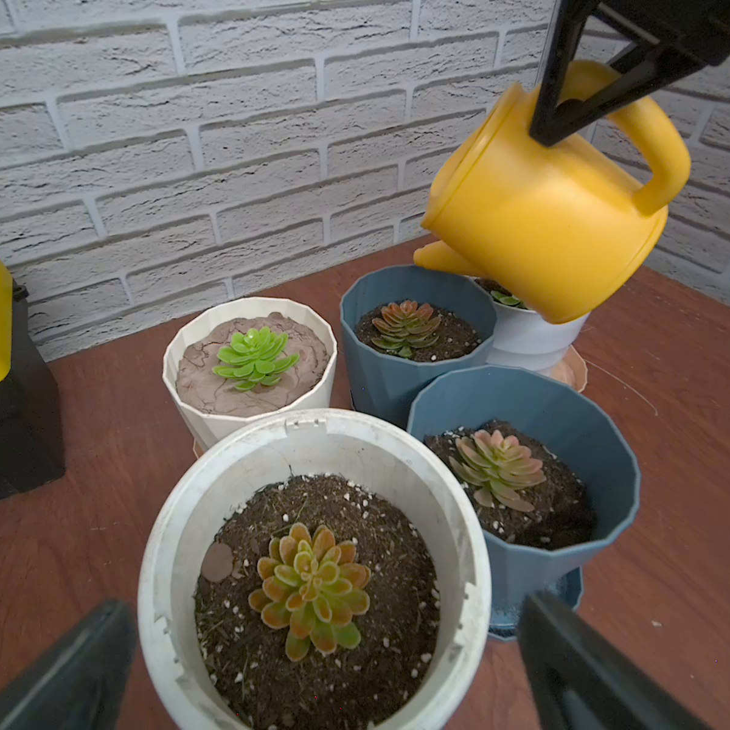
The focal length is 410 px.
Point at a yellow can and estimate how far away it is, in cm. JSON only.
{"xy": [545, 215], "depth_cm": 24.3}
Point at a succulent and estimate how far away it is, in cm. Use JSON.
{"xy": [309, 587], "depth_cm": 21.2}
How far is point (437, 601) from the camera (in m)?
0.227
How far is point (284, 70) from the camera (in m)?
0.500
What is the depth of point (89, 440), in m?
0.430
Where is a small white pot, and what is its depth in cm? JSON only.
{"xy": [537, 342], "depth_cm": 37.8}
